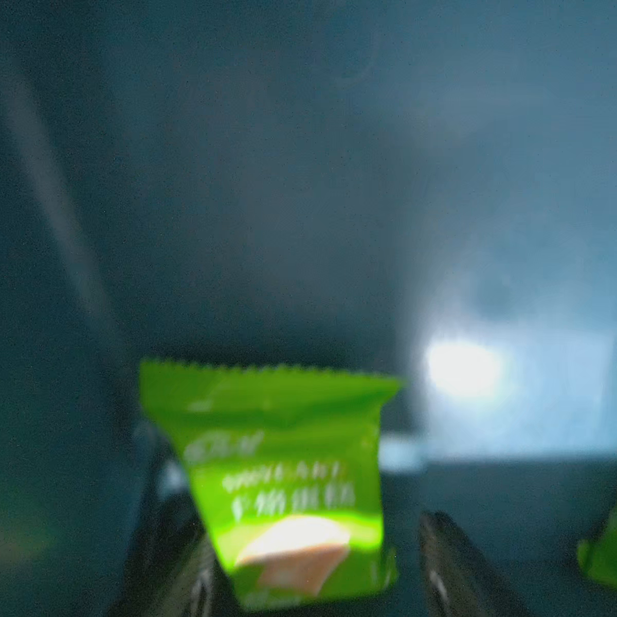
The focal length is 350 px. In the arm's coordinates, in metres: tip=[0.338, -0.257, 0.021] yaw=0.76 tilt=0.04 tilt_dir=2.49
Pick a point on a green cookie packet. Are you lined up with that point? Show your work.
Green cookie packet: at (283, 480)
Going straight down, the gripper lands at: (301, 512)
Error right in the image ≈ -0.005 m
Error up in the image ≈ 0.020 m
Image right, in the arm's axes = (cos(yaw), sin(yaw)) = (cos(0.76), sin(0.76)) = (0.725, 0.689)
Image up, in the arm's axes = (-sin(yaw), cos(yaw)) = (-0.689, 0.725)
Move = error right × image right + error up × image up = -0.005 × (0.725, 0.689) + 0.020 × (-0.689, 0.725) = (-0.017, 0.011) m
New position = tip + move = (0.338, -0.257) + (-0.017, 0.011) = (0.321, -0.246) m
Length of the move = √((-0.017)² + 0.011²) = 0.02025 m
Lined up (within 0.02 m)? 0.02025 ≥ 0.02, so no
